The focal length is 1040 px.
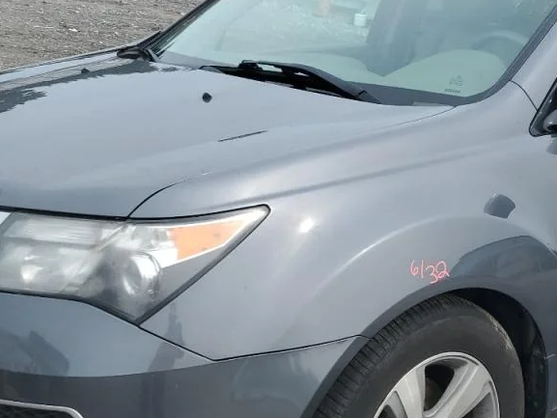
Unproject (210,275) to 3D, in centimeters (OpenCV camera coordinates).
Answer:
(-14, 14, 214)

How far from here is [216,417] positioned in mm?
2142

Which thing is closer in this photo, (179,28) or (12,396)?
(12,396)

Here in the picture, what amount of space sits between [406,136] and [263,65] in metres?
0.78

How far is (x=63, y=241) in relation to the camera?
2.19 m

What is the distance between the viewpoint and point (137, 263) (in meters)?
2.14

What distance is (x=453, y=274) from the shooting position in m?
2.43

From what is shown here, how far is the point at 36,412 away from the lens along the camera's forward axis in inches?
84.5

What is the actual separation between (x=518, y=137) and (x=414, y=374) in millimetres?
698

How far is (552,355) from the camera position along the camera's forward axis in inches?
110

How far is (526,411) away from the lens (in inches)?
113

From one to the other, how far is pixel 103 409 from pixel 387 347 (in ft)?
2.15

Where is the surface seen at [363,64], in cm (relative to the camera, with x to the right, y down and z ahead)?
(25, -42, 309)

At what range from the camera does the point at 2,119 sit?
2.71 metres

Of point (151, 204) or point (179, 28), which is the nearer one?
point (151, 204)

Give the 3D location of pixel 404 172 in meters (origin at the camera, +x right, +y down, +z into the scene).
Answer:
(0.30, -0.09, 2.44)

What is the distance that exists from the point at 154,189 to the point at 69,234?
20cm

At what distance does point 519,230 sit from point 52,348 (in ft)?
3.91

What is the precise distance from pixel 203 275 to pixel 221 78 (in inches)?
41.0

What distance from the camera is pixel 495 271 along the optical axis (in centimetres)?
254
